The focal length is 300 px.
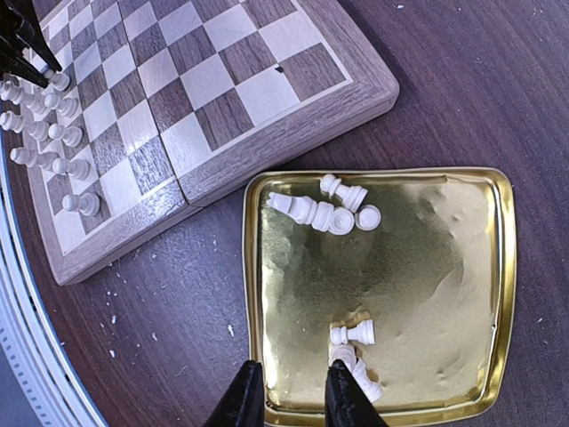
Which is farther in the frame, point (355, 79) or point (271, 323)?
point (271, 323)

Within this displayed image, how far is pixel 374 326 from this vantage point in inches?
7.13

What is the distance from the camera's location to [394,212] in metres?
0.182

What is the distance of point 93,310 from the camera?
0.210m

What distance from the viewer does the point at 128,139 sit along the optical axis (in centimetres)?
18.2

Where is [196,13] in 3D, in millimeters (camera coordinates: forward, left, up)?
(179, 67, 142)

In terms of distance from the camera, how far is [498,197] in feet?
0.559

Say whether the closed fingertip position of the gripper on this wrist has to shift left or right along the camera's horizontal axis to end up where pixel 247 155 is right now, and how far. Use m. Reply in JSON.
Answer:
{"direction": "left", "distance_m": 0.025}

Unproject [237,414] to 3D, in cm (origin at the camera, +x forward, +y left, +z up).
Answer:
(6.1, 1.2, -4.9)

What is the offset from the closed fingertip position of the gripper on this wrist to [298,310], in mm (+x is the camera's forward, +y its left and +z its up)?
(96, -4, -9)

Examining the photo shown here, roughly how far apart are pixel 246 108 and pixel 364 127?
77mm

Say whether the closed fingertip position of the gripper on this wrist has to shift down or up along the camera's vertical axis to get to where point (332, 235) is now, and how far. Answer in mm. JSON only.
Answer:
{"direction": "up", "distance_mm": 40}

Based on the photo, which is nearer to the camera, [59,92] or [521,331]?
[521,331]

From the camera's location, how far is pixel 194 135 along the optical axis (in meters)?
0.175

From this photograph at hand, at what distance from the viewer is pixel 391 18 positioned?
7.44 inches

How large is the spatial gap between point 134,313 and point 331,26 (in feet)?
0.809

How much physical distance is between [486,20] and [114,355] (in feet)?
1.383

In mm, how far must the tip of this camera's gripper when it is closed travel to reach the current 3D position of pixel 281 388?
118

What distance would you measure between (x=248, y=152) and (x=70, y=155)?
149 mm

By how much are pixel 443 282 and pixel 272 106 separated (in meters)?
0.154

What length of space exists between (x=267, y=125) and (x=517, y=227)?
7.29 inches

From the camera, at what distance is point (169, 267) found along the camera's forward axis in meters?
0.202

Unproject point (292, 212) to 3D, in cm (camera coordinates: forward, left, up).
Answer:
(17.3, -0.2, 0.0)

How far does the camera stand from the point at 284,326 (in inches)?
7.42
